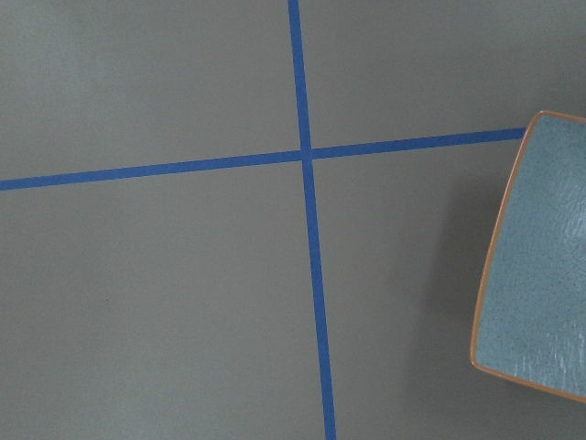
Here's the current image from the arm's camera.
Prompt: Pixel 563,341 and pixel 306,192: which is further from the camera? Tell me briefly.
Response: Pixel 306,192 is more distant.

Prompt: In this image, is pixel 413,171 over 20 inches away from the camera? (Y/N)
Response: N

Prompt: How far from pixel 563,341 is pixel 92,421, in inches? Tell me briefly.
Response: My estimate is 16.9 inches.

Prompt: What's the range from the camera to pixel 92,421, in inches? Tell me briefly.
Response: 16.5 inches or so.

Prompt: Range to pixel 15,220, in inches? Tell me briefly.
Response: 16.8 inches.

